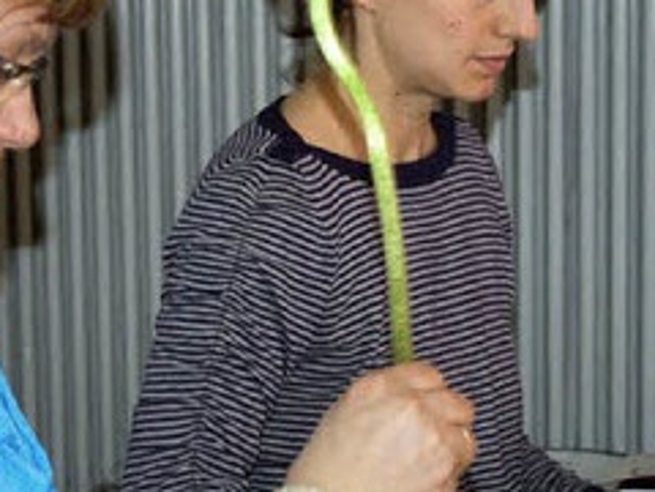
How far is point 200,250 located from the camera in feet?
5.88

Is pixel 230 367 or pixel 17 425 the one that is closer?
pixel 17 425

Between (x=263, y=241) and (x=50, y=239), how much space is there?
219cm

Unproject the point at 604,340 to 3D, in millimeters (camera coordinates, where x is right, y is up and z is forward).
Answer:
(489, -166, 3685)

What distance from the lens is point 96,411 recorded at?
3982 millimetres

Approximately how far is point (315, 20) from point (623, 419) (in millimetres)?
2612

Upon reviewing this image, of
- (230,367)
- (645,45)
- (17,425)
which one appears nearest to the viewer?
(17,425)

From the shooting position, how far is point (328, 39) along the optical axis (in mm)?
1193

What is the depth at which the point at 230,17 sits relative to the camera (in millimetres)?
3765

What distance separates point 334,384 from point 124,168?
2.08 meters

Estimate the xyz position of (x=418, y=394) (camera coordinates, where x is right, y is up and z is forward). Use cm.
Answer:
(5, -9, 123)

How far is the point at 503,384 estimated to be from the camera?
2049 millimetres

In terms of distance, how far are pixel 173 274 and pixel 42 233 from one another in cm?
218

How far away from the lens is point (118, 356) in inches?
154

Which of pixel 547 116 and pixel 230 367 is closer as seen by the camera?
pixel 230 367

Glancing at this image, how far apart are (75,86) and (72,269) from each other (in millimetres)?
338

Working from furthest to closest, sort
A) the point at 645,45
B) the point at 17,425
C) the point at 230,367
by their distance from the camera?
the point at 645,45 > the point at 230,367 > the point at 17,425

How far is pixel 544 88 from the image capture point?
366cm

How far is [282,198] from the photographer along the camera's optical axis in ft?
6.00

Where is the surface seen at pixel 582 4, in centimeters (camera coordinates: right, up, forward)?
(44, 42, 362)

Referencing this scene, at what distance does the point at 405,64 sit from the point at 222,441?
46 centimetres

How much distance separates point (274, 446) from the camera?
1.83 m
